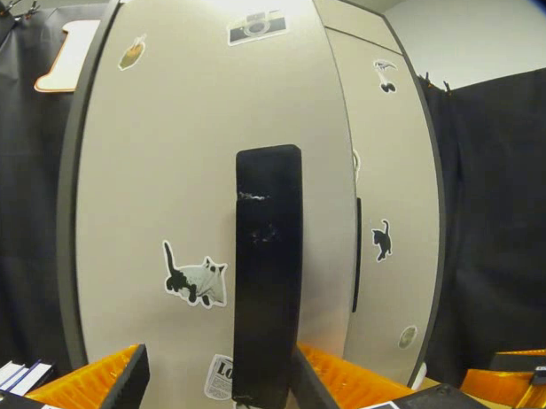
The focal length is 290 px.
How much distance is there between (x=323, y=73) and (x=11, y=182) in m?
0.643

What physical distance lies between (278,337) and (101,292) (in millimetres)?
159

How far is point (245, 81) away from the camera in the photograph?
171 mm

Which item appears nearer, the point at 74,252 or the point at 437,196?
the point at 74,252

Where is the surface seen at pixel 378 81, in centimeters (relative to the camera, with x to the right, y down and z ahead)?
(17.4, -21.8, 38.5)

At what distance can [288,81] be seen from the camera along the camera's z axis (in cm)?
16.0

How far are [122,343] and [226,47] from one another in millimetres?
277

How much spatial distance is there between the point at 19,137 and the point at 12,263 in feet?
1.076

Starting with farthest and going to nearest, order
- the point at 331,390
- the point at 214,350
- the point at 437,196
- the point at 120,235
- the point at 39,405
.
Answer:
the point at 437,196
the point at 120,235
the point at 214,350
the point at 331,390
the point at 39,405

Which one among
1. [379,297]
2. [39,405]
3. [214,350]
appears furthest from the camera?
[379,297]

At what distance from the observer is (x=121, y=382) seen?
0.277 feet

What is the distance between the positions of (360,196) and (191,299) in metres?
0.244

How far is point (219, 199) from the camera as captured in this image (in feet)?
0.550

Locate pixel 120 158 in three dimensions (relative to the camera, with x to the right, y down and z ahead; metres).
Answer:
(-0.119, -0.045, 0.199)

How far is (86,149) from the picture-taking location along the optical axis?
0.215 meters

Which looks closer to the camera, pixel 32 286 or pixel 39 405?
pixel 39 405

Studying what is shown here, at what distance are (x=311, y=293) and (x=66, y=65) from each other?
73.3cm

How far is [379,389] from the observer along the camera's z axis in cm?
8.7

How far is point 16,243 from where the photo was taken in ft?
1.359

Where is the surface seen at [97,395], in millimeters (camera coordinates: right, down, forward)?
(-65, 86, 71)

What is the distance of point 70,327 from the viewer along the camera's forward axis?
0.189 m

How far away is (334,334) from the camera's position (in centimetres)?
13.4
